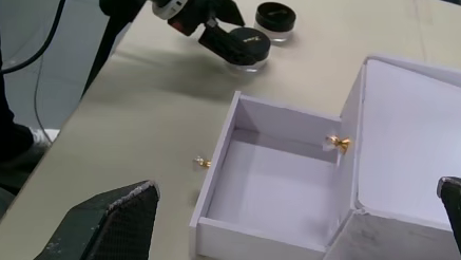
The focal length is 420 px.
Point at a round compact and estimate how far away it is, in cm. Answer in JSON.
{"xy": [274, 18], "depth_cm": 51.9}
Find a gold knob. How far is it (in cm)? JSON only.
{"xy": [332, 142], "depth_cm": 34.0}
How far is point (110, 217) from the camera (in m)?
0.075
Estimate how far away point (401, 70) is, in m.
0.316
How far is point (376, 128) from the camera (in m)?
0.273
